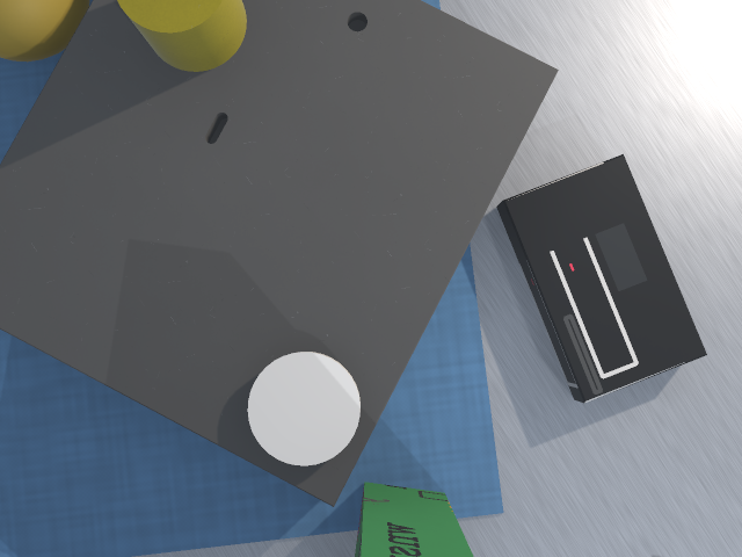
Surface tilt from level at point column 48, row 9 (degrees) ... 63 deg
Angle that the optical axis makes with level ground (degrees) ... 86 deg
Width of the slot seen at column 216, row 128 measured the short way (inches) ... 0.2 inches
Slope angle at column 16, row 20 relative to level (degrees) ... 52 deg
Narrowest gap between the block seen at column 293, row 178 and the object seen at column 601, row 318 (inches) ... 0.2 inches
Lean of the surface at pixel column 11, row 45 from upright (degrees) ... 15 deg
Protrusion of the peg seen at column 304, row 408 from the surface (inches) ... 0.3 inches
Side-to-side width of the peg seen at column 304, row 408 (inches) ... 1.6 inches
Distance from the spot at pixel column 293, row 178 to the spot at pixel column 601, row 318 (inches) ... 5.4 inches
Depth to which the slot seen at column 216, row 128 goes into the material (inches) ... 0.3 inches
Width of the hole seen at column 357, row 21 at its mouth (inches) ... 0.3 inches
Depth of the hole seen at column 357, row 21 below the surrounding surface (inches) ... 0.3 inches
